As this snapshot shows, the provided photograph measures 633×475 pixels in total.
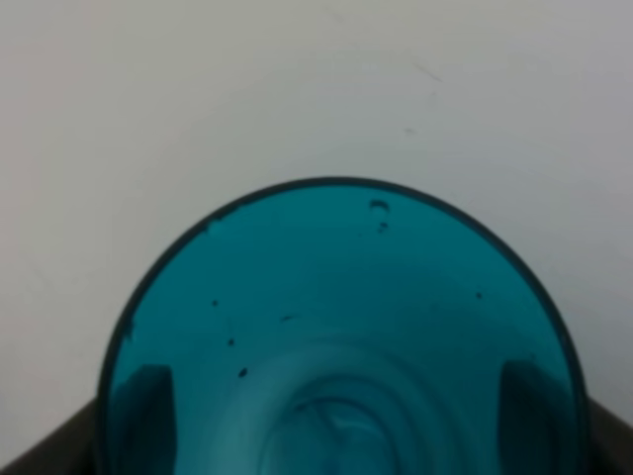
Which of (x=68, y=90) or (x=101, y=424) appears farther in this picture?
(x=68, y=90)

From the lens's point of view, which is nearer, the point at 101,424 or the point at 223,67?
the point at 101,424

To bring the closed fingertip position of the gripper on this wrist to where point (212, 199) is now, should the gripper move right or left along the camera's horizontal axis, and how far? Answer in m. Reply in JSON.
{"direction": "left", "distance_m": 0.039}

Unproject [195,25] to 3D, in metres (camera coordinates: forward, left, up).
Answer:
(0.228, 0.046, 0.080)

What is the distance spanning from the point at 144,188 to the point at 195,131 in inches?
1.07

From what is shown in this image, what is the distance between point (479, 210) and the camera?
0.676ft

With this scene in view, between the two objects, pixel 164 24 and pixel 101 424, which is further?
pixel 164 24

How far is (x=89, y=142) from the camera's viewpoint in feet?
0.709

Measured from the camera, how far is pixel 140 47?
8.89 inches

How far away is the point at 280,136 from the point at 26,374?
0.115 m

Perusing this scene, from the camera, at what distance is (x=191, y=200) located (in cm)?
20.9

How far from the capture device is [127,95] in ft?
0.724

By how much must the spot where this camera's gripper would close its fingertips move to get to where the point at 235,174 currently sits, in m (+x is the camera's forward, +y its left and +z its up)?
(0.091, 0.031, 0.052)

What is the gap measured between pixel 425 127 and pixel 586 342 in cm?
8.9

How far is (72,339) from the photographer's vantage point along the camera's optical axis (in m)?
0.196

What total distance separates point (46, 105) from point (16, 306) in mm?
74

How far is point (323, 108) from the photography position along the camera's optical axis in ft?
0.714

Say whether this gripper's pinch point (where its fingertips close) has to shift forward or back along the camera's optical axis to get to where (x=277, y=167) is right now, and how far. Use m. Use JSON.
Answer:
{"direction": "forward", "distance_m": 0.091}

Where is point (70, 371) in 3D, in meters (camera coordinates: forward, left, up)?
(0.193, 0.079, -0.042)

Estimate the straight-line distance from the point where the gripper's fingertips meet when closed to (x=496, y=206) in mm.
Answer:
112

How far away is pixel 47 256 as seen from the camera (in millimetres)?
205

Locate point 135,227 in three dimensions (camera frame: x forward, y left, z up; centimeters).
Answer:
(20.7, 6.3, 0.4)

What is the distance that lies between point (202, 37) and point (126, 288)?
98mm

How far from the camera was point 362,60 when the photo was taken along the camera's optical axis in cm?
22.3
